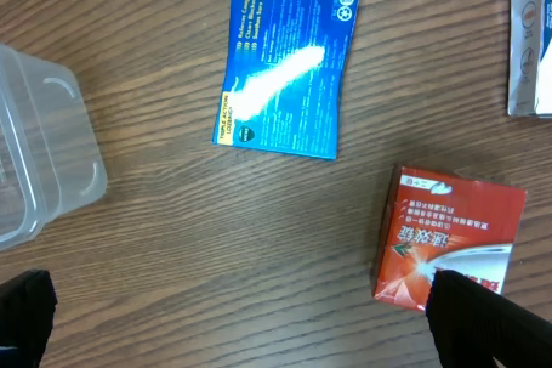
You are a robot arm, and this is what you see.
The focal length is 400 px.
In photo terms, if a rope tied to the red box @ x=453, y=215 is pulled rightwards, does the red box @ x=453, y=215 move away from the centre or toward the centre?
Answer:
away from the centre
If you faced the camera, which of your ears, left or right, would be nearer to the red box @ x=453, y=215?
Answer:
left
